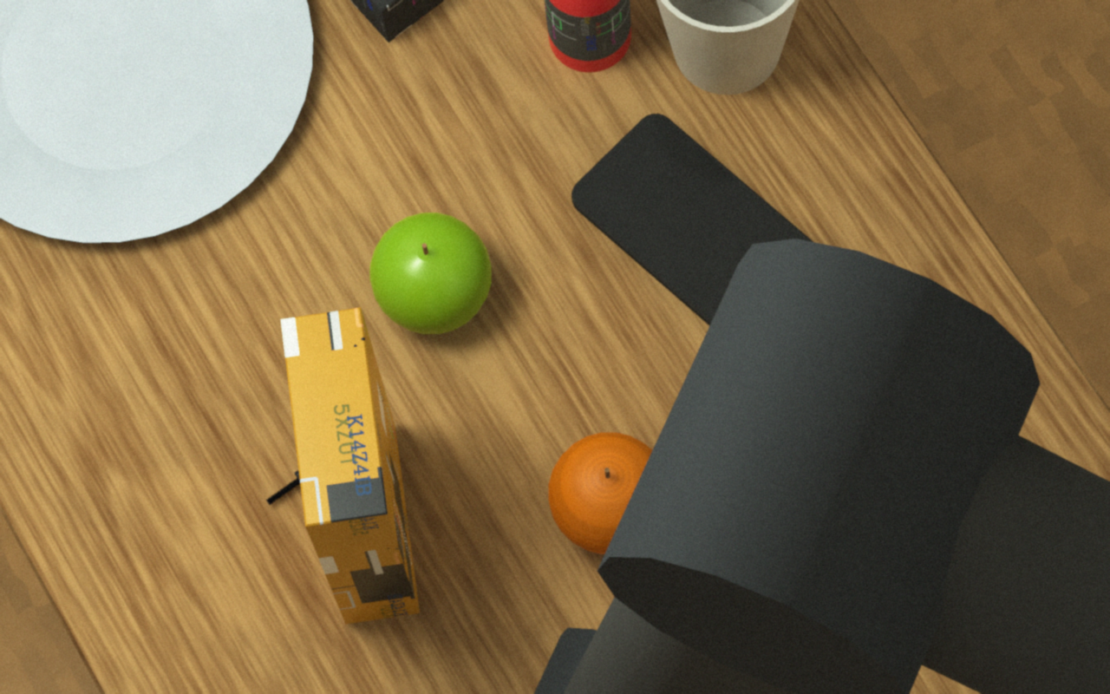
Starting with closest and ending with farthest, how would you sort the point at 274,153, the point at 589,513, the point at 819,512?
the point at 819,512 → the point at 589,513 → the point at 274,153

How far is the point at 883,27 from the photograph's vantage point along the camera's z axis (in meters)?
2.635

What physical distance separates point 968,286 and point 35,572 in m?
0.511

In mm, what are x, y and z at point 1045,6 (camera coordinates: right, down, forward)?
(399, -277, 2635)

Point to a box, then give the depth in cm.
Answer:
(349,465), 150.7 cm

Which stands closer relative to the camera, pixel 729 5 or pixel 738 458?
pixel 738 458

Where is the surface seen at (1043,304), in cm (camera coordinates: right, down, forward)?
(38.4, -3.4, 254.7)

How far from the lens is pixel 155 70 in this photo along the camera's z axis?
5.807 feet

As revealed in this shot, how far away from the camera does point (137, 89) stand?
176.7 cm

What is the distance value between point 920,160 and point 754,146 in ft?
0.292

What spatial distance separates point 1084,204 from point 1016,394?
1685 mm

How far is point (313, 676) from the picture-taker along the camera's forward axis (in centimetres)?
165.3

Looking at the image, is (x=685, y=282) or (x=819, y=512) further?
(x=685, y=282)

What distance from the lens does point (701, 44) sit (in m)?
1.679

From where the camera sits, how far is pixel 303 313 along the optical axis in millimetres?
1722

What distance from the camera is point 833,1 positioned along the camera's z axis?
2.645 m

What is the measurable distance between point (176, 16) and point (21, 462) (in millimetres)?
265

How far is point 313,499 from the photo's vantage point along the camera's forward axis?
4.929ft
